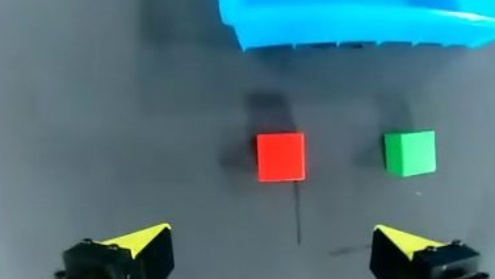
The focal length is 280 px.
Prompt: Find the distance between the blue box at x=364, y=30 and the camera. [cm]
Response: 17.0 cm.

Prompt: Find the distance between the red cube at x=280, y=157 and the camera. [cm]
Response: 17.1 cm.

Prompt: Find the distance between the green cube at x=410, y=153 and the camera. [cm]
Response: 17.2 cm.

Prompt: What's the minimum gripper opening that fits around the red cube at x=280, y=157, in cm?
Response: 3.0 cm.

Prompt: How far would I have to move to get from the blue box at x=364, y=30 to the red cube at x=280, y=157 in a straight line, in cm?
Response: 10.0 cm.

